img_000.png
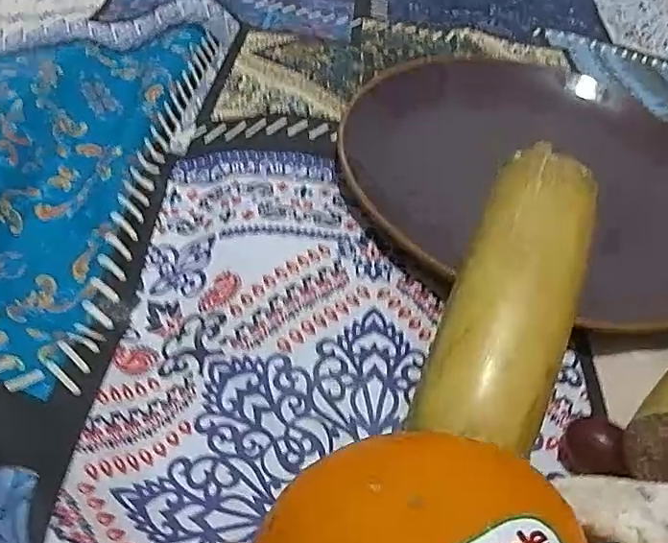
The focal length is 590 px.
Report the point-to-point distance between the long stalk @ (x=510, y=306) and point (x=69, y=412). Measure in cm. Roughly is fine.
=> Just about 13 cm.
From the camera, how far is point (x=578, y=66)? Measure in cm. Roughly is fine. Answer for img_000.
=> Depth: 41 cm.
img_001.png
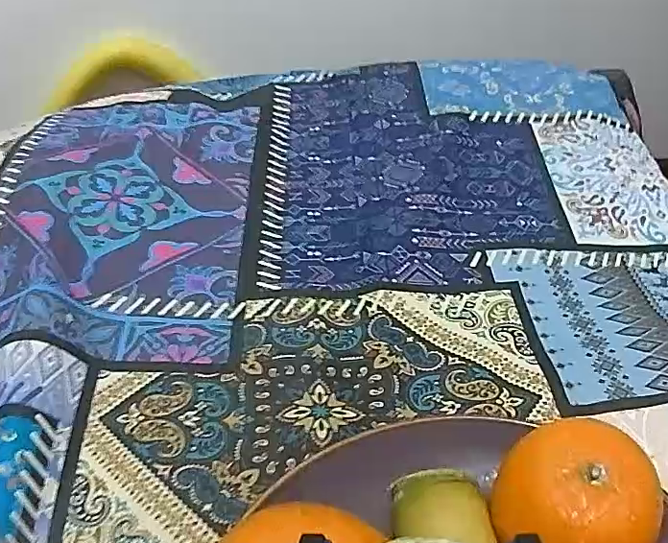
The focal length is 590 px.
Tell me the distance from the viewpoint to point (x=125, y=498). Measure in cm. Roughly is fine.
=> I'd estimate 23 cm.
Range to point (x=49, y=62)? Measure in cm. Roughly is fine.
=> About 105 cm from the camera.
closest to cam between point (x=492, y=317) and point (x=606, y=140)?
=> It looks like point (x=492, y=317) is nearer.
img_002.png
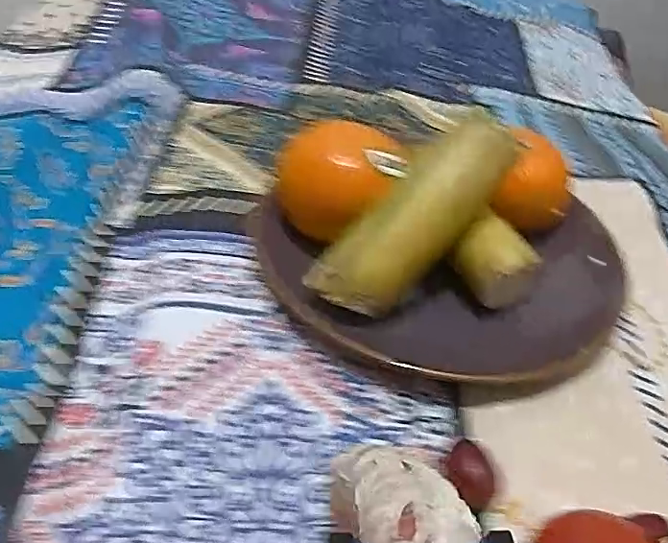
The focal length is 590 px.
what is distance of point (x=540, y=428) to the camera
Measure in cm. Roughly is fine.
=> Somewhere near 23 cm.
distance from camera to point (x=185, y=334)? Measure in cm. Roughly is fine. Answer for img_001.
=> Around 31 cm.
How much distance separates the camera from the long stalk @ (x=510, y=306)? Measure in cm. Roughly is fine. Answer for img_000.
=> Depth: 15 cm.
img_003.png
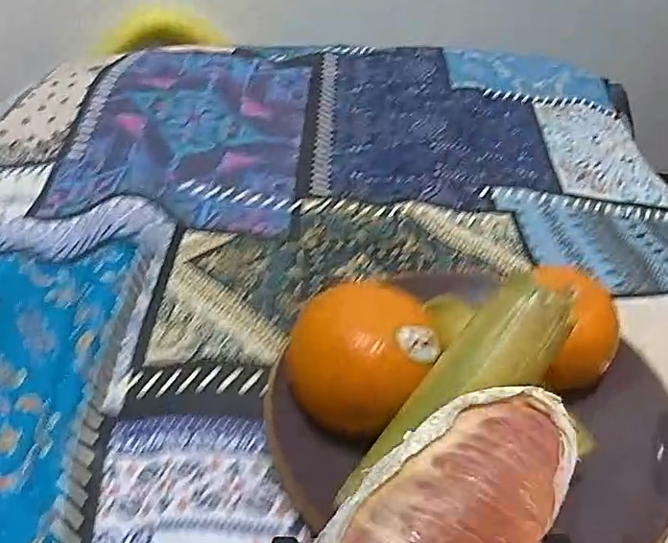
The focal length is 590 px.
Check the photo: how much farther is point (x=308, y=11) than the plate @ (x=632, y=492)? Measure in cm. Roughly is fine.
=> It's 103 cm farther away.
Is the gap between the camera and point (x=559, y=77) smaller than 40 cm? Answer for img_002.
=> no
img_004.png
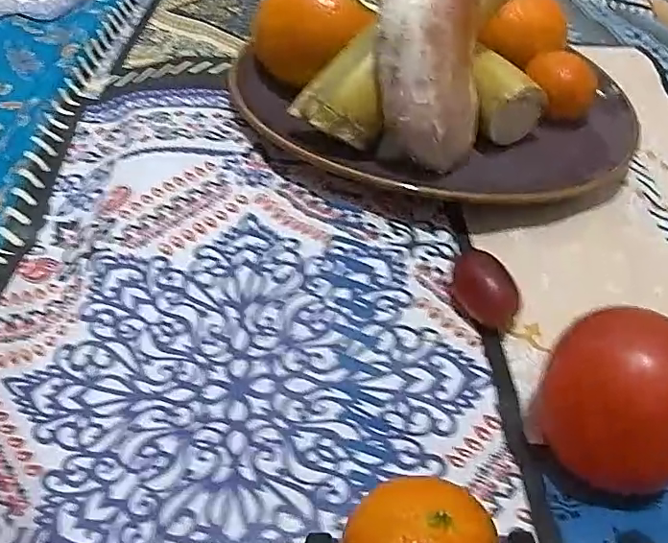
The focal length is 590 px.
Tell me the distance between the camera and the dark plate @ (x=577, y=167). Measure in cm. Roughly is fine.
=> 24 cm or so.
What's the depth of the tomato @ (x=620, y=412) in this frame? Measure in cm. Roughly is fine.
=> Looks like 12 cm.
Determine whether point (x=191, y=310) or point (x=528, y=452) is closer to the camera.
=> Point (x=528, y=452) is nearer.
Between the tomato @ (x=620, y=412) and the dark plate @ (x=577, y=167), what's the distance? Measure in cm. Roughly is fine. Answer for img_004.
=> Roughly 14 cm.
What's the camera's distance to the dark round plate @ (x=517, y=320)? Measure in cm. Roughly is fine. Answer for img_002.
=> 27 cm.
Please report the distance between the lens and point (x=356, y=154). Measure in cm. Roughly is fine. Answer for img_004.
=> I'd say 24 cm.
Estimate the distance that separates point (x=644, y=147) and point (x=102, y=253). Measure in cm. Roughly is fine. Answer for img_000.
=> Estimated: 27 cm.
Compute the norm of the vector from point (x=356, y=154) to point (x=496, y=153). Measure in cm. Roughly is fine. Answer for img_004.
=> My estimate is 6 cm.
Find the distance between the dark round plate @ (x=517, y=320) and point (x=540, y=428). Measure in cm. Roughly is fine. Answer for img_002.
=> The distance is about 6 cm.
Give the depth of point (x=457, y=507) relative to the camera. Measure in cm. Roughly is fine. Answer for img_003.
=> Approximately 10 cm.
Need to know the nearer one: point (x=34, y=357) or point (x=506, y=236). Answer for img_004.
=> point (x=34, y=357)
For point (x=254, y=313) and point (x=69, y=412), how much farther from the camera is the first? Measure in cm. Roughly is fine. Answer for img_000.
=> 4 cm.
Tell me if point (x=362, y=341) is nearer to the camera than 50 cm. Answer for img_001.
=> yes
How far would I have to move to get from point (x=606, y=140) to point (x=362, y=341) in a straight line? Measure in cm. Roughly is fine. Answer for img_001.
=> I get 28 cm.
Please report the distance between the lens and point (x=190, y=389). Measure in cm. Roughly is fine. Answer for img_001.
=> 28 cm.
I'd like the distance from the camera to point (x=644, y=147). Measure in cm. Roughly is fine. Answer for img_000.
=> Point (x=644, y=147) sits about 28 cm away.
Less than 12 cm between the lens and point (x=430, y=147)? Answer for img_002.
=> no
